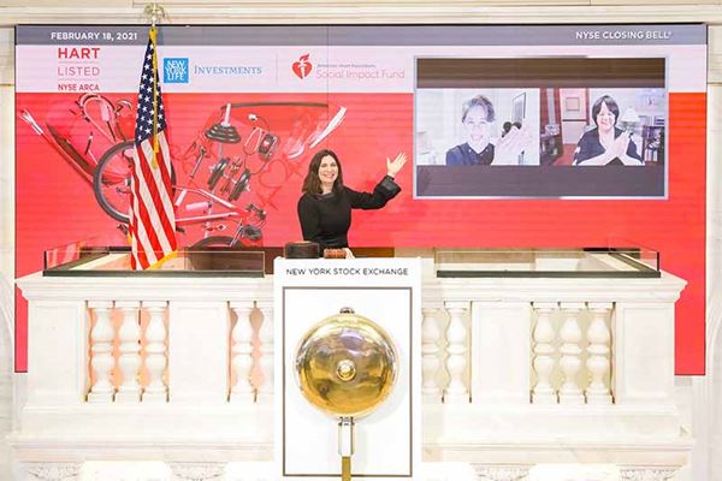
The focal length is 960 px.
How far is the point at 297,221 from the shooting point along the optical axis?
24.3ft

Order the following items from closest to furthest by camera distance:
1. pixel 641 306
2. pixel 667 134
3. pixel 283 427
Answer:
pixel 283 427
pixel 641 306
pixel 667 134

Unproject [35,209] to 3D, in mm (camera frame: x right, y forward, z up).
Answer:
(-2507, 7391, 236)

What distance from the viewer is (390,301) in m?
3.61

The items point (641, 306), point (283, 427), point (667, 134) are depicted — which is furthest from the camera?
point (667, 134)

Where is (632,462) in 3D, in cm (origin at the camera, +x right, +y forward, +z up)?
(126, 447, -103)

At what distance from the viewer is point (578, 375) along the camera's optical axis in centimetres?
461

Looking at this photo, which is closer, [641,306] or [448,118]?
[641,306]

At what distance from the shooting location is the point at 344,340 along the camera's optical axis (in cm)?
339

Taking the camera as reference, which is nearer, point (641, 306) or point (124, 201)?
point (641, 306)

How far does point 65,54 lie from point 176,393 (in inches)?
148

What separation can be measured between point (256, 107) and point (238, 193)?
67 centimetres

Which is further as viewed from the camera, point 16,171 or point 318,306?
point 16,171

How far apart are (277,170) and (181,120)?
827 millimetres

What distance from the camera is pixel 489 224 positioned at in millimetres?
7363

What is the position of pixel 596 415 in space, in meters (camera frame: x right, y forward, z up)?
(1.10, 4.50, -0.82)

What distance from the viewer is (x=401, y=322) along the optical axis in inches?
142

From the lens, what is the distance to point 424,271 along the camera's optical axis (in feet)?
15.0

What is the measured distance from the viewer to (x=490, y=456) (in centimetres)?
446

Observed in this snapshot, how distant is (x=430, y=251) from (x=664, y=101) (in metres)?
2.10

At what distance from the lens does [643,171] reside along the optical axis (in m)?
7.28

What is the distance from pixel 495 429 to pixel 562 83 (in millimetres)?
3583

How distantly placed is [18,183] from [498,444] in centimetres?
461
